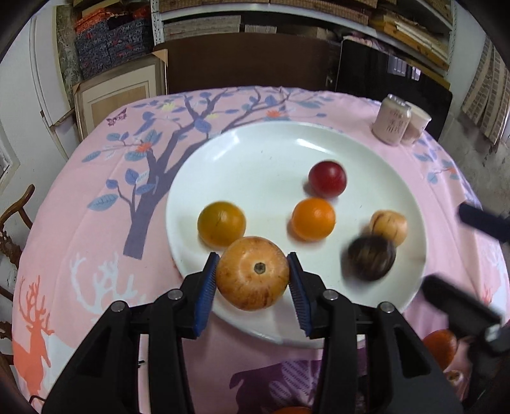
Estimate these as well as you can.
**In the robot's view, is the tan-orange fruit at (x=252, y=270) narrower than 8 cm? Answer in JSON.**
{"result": true}

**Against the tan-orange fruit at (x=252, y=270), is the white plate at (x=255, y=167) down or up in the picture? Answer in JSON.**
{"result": "up"}

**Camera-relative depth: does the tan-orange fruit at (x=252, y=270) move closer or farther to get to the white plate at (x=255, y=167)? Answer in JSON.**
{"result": "farther"}

